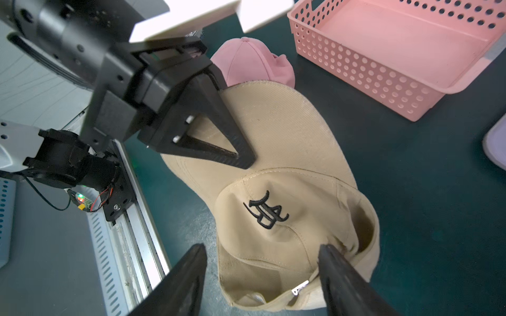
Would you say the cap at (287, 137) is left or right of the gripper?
right
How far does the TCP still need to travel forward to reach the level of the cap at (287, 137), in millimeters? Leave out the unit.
78
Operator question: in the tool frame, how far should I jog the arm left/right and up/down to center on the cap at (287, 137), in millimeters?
24 right / 33 up
